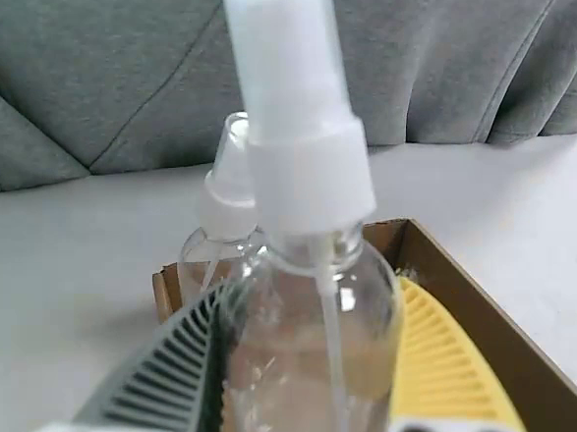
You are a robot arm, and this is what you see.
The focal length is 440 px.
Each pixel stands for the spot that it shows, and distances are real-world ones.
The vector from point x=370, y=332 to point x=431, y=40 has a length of 29.9cm.
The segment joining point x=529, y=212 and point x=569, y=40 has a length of 14.2cm.
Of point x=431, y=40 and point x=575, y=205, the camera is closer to point x=431, y=40.
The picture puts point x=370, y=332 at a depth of 9.4cm.
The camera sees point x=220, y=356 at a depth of 10.2cm.
